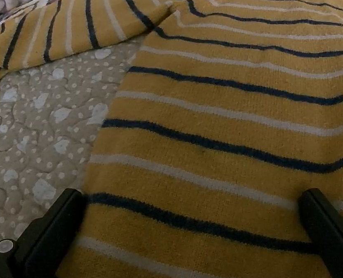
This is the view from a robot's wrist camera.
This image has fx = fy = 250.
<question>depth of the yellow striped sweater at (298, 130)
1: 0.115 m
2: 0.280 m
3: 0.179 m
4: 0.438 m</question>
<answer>1</answer>
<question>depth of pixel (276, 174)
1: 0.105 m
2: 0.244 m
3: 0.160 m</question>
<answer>1</answer>
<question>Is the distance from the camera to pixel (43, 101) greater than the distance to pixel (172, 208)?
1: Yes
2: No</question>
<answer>1</answer>
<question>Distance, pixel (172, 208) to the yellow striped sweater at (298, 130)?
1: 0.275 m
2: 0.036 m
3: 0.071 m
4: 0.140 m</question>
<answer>3</answer>
